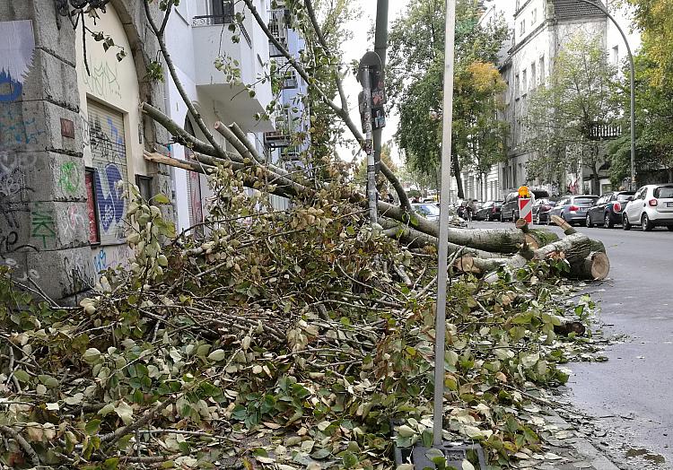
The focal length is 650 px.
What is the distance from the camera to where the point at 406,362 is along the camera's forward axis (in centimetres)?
376

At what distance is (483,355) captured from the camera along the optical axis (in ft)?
16.5

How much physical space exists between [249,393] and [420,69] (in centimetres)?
4755

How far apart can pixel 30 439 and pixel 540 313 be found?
10.6 ft

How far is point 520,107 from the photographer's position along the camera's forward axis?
52781mm

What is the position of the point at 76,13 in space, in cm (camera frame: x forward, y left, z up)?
(675, 271, 231)

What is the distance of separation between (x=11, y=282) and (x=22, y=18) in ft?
8.42

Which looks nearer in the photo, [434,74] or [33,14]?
[33,14]

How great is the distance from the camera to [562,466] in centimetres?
357

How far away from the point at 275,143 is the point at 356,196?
21861mm

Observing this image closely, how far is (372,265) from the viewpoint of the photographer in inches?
263

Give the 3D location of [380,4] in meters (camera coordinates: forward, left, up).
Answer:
(8.12, -0.55, 2.89)

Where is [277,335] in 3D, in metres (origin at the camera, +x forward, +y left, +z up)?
(4.81, 0.44, -0.75)

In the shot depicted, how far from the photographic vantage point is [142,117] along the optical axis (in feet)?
31.6

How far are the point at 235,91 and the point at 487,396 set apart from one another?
36.5 feet

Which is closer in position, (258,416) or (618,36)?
(258,416)

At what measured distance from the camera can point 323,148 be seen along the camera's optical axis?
381 inches

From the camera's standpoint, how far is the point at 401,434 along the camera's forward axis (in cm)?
344

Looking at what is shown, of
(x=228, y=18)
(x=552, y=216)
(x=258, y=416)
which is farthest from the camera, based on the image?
(x=228, y=18)

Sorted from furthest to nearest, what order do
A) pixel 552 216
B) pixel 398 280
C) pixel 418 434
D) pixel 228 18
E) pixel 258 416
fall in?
1. pixel 228 18
2. pixel 552 216
3. pixel 398 280
4. pixel 258 416
5. pixel 418 434

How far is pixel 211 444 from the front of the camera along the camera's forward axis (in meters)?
3.73

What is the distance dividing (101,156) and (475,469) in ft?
21.1

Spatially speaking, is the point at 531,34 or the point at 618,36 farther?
the point at 531,34
